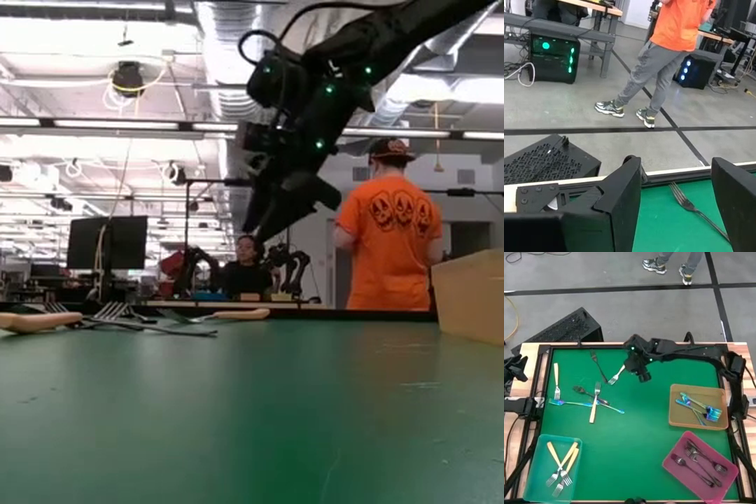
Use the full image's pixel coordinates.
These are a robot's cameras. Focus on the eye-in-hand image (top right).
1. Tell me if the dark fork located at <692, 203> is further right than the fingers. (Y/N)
Y
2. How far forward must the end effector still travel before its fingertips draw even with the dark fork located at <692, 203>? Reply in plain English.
For the fingertips to be even with the dark fork located at <692, 203>, the arm must advance 0.286 m.
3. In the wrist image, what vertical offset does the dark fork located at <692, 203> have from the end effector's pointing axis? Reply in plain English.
In the wrist view, the vertical jog that puts the tool tip in line with the dark fork located at <692, 203> is 0.246 m down.
